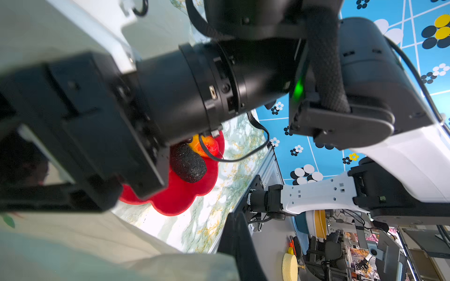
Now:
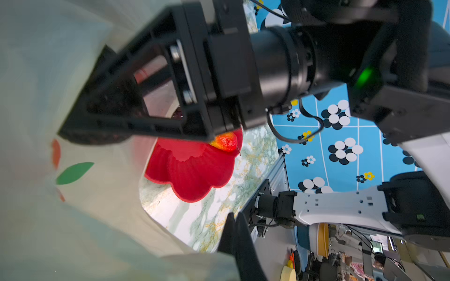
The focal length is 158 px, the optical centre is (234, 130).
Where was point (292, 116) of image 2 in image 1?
[276, 110]
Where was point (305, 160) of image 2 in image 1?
[293, 150]
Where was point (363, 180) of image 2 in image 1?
[349, 161]
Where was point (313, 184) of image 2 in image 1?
[304, 172]
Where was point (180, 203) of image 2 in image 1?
[166, 216]
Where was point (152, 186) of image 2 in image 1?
[134, 206]
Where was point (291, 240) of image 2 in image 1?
[290, 228]
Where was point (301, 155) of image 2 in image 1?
[289, 145]
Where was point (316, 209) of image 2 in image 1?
[299, 201]
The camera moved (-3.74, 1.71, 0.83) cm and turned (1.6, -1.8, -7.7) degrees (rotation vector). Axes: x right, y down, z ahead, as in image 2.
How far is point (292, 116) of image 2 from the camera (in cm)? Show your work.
Match in image 1: (276, 110)
Lens distortion: small
Corrected for the turn = (276, 110) rotated by (-1.6, 1.8, 7.7) degrees = (283, 120)
Shift in x = 283 - 292 = -9 px, too small to triangulate
Estimated depth ≈ 70.5 cm
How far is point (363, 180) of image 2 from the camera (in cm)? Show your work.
Match in image 1: (349, 161)
Lens distortion: small
Corrected for the turn = (349, 161) rotated by (-1.6, 1.8, 7.7) degrees = (352, 182)
Shift in x = 352 - 363 = -11 px
Pixels from centre = 352 - 234 = 118 px
Depth = (focal length * move right - pixels from centre * move ahead) / shift = (158 * (-3.74) - 118 * 0.83) / (-11) = (-590.92 - 97.94) / (-11) = -688.86 / (-11) = 62.6 cm
